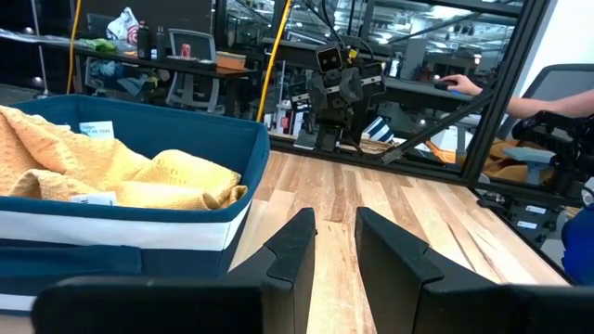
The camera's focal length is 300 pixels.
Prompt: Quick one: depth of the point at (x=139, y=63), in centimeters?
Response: approximately 193.8 centimeters

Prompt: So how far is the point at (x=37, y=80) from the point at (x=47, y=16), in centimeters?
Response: approximately 68.9 centimeters

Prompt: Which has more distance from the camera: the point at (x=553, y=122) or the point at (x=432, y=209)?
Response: the point at (x=553, y=122)

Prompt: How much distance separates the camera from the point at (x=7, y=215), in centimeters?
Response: approximately 17.9 centimeters

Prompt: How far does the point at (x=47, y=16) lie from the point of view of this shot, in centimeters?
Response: approximately 310.5 centimeters

